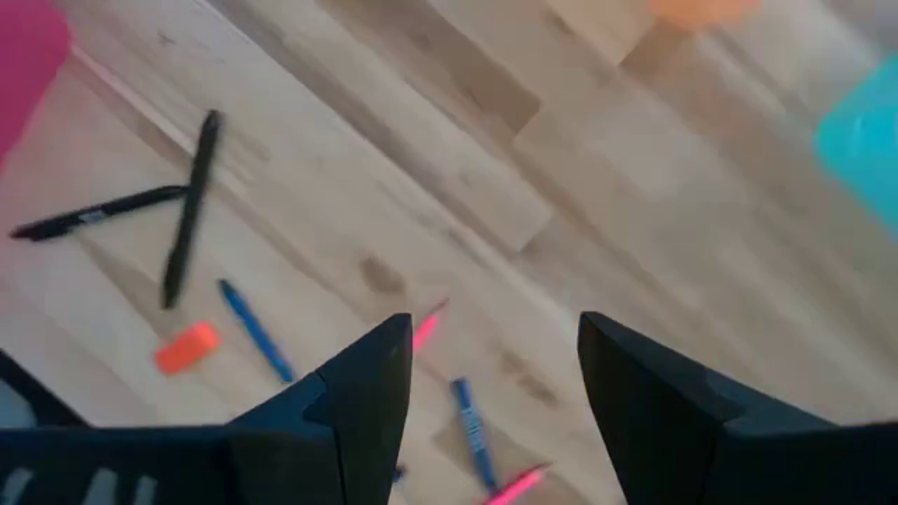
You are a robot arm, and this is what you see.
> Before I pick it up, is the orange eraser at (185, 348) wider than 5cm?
No
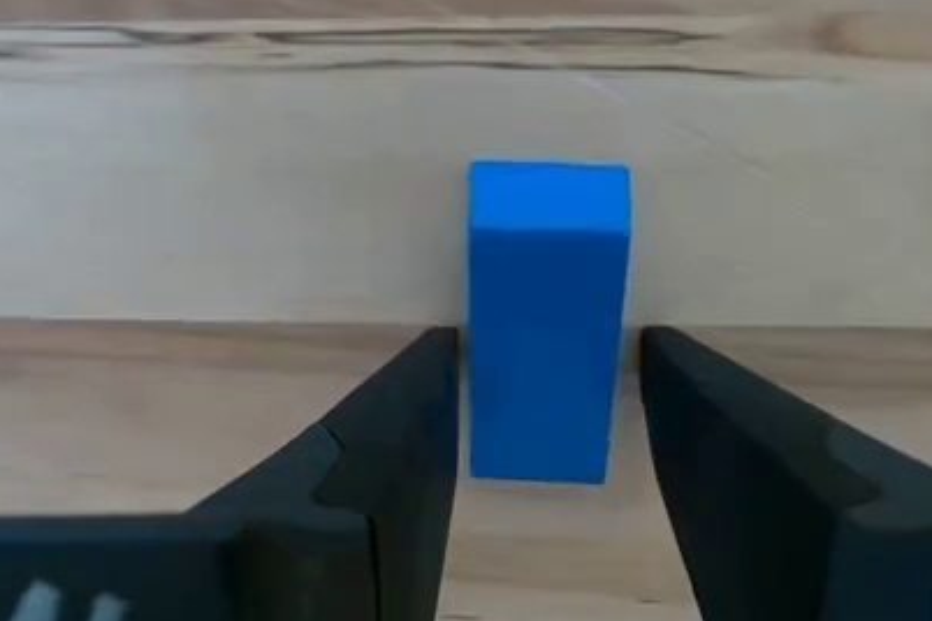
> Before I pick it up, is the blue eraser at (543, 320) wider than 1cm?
Yes
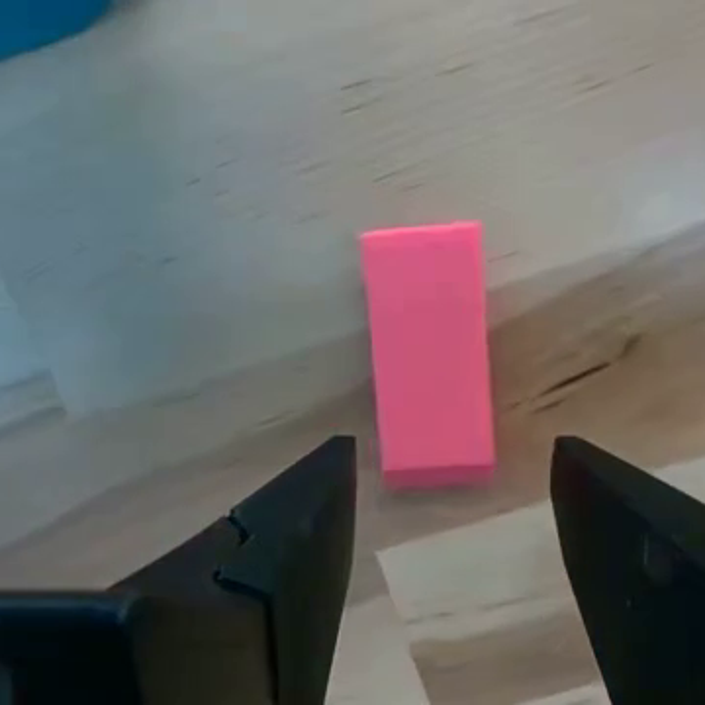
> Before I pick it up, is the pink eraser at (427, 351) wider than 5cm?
No
